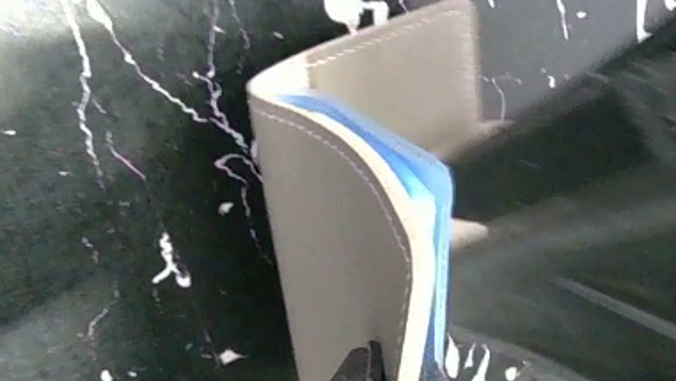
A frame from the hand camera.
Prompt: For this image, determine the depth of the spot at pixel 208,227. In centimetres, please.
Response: 19.6

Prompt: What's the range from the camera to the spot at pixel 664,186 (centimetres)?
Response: 12.6

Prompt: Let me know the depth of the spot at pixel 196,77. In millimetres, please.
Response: 183

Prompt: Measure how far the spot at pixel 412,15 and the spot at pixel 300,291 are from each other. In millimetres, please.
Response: 81

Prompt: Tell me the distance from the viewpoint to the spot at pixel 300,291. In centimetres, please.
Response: 17.6

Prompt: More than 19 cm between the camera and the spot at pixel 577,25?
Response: yes

